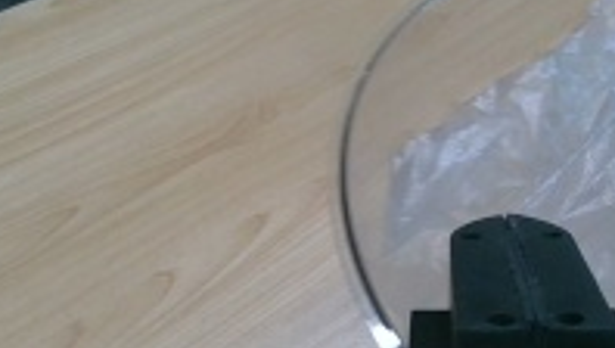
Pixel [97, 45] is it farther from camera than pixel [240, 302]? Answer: Yes
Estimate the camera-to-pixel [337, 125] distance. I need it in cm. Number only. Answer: 36.4
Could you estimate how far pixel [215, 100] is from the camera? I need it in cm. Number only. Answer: 38.8
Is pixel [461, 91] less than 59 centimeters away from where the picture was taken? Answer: Yes
